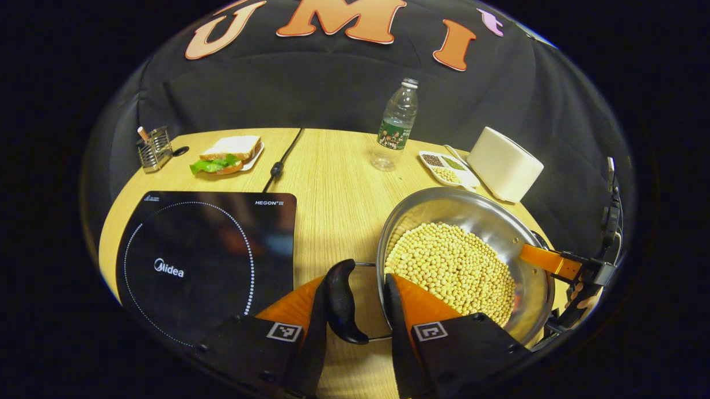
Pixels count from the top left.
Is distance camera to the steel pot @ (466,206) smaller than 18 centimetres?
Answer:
nope
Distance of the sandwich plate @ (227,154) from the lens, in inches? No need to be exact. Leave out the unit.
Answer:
11
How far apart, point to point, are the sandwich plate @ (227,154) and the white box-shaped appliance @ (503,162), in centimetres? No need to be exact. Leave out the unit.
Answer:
63
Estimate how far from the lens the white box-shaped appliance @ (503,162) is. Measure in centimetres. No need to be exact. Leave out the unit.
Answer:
36
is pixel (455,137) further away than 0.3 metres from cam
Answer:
yep
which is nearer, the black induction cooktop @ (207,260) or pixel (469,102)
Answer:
black induction cooktop @ (207,260)
